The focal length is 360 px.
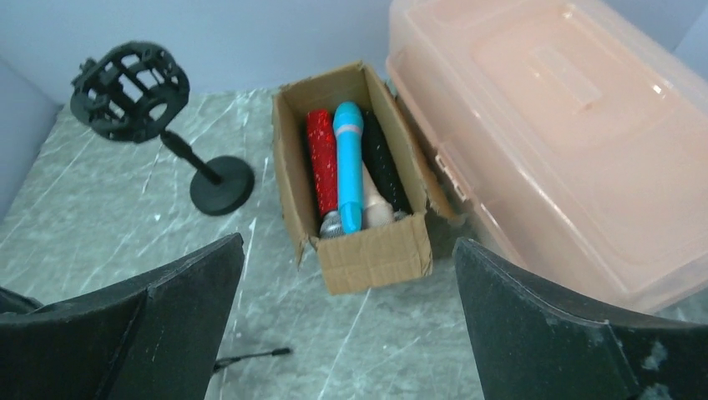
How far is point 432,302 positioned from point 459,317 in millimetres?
38

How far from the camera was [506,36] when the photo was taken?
0.376 meters

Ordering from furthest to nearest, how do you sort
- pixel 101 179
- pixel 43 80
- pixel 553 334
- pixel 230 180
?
pixel 43 80 → pixel 101 179 → pixel 230 180 → pixel 553 334

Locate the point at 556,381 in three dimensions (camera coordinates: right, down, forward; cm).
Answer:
(3.9, 3.6, 7.1)

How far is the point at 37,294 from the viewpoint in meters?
0.580

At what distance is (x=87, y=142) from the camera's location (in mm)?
716

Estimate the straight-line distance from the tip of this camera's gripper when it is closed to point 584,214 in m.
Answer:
0.227

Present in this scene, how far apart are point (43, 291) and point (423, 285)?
0.608 m

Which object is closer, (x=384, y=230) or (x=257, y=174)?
(x=384, y=230)

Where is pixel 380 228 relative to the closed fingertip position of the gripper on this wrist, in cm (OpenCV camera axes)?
(2.7, 1.4, 23.5)

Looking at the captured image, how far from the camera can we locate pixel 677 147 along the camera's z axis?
29.5cm

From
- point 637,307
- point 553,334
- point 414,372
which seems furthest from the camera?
point 414,372

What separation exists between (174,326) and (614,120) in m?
0.364

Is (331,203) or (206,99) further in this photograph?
(206,99)

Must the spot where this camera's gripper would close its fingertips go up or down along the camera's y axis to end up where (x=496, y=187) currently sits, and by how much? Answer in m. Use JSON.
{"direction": "up", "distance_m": 0.029}

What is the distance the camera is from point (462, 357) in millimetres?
440

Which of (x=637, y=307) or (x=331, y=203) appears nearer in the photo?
(x=637, y=307)

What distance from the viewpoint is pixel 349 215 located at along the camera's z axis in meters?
0.416

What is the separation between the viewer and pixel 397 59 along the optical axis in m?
0.476

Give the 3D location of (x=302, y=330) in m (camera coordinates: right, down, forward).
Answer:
(-0.078, 0.178, 0.486)

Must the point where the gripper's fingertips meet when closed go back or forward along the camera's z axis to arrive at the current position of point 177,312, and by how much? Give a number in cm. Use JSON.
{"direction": "back", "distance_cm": 5.1}

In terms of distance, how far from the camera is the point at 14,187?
2.334 ft

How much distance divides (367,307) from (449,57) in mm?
324

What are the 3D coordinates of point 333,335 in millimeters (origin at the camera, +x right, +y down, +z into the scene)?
(-36, 181, 477)

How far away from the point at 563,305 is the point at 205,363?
4.15 inches

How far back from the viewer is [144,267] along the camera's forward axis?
570 mm

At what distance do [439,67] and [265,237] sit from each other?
35.0 centimetres
